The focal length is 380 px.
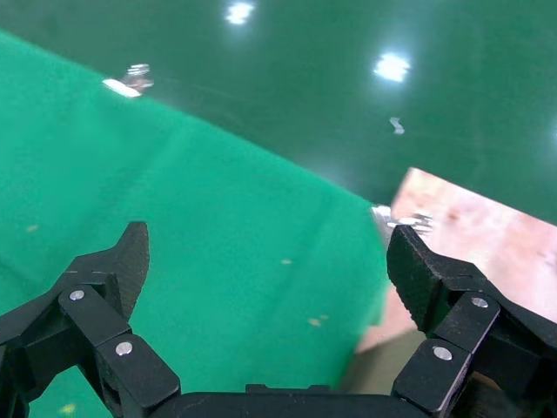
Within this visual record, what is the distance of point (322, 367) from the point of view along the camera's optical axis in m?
0.444

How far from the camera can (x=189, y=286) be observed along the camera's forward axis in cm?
48.3

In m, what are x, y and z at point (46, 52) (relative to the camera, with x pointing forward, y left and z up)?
(0.654, 0.422, 0.284)

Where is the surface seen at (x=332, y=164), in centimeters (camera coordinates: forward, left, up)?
(53.6, -7.3, 6.2)

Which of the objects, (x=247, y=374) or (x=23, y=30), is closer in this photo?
(x=247, y=374)

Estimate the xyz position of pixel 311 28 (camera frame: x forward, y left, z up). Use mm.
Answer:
(623, -51, 293)

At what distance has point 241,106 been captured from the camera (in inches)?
22.82

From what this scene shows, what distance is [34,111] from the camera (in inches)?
23.82

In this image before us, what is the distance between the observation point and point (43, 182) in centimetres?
55.4

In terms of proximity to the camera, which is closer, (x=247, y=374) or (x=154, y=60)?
(x=247, y=374)

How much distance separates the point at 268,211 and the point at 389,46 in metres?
0.324

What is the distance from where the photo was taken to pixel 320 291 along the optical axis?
473 millimetres

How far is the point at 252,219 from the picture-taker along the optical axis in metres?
0.510

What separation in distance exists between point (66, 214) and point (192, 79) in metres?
0.287

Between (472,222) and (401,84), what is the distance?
0.226m

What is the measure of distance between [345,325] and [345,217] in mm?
136

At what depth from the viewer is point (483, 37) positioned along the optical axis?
1.940 feet

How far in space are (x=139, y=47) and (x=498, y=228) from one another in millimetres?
613

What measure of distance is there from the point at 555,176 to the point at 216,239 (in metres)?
0.442

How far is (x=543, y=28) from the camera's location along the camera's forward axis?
58.8 centimetres
